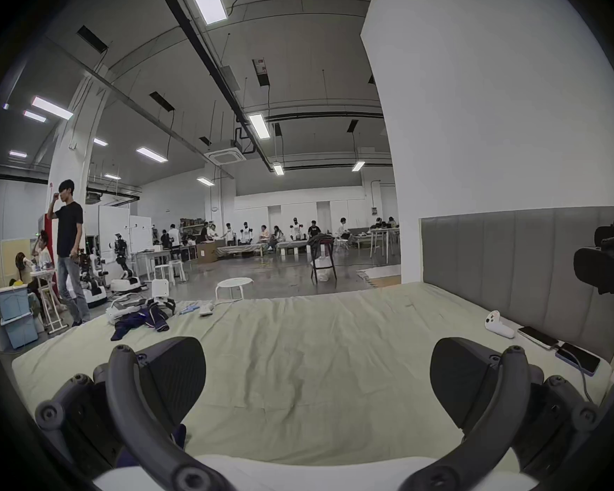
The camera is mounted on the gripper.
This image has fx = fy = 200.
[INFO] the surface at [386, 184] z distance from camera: 723.4 centimetres
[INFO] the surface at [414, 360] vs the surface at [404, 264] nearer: the surface at [414, 360]
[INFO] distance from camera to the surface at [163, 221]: 735.9 centimetres
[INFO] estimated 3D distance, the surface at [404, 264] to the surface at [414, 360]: 118.5 centimetres
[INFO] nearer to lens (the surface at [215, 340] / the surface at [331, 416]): the surface at [331, 416]
